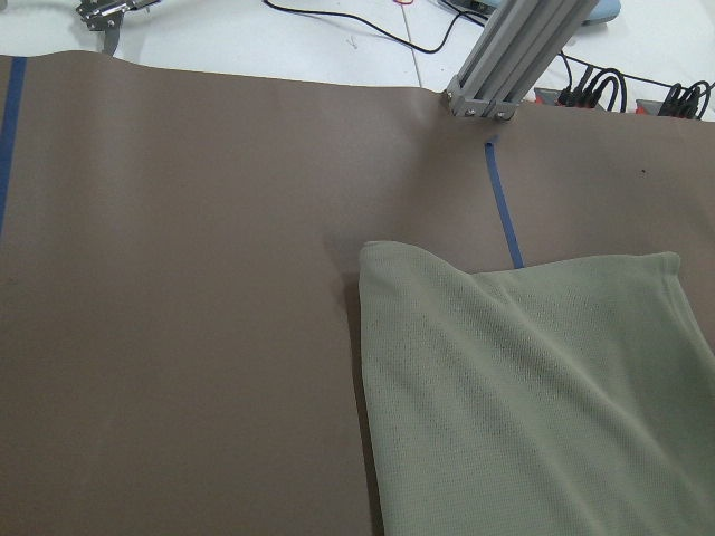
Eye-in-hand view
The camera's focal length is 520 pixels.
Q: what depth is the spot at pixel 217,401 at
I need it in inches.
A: ~13.3 in
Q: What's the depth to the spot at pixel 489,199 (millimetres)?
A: ~474 mm
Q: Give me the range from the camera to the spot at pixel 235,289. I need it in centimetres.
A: ~37.2 cm
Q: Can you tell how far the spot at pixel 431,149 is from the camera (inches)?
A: ~18.9 in
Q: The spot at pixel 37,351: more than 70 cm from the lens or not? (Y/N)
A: N
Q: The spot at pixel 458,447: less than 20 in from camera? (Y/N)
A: Y
